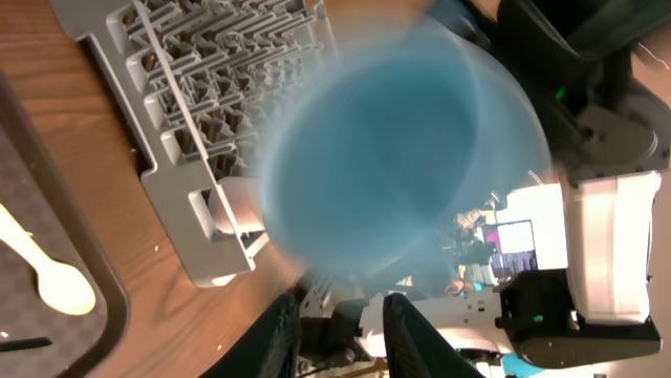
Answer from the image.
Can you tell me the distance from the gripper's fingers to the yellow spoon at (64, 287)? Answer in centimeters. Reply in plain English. Distance from the fingertips to the yellow spoon at (64, 287): 32.5 centimeters.
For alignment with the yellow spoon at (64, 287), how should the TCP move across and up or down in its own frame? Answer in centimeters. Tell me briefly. Move the gripper 24.5 centimeters left and 14.0 centimeters down.
